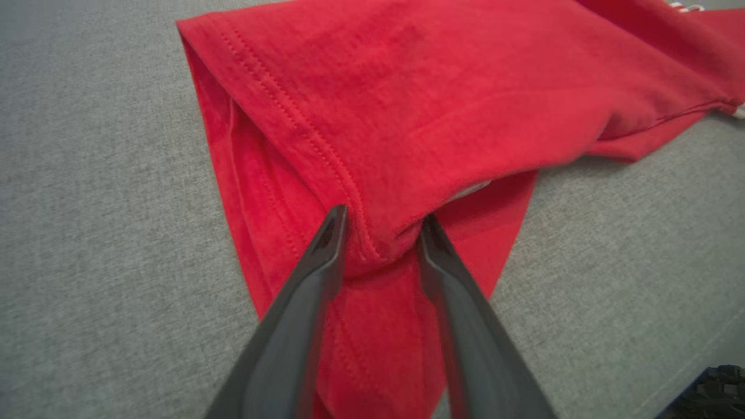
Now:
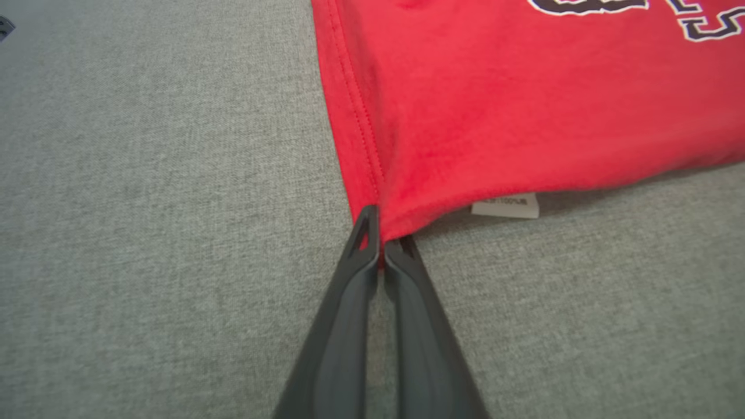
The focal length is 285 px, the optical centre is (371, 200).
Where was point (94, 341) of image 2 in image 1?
out of view
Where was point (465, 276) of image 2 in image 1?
[161, 396]
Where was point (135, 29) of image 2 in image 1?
out of view
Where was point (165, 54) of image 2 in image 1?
out of view
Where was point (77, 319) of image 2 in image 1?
out of view
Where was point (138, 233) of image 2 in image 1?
out of view
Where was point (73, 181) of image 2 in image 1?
out of view
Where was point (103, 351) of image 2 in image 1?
out of view
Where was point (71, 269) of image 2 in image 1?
out of view
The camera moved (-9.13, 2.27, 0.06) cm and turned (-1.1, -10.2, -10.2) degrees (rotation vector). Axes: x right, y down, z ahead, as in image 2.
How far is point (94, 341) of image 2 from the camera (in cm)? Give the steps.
Match in image 1: out of view, so can't triangulate
Depth ≈ 8.8 cm
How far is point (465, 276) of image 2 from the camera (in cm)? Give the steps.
Match in image 1: (161, 396)
Lens distortion: too large to triangulate
Depth ≈ 9.6 cm
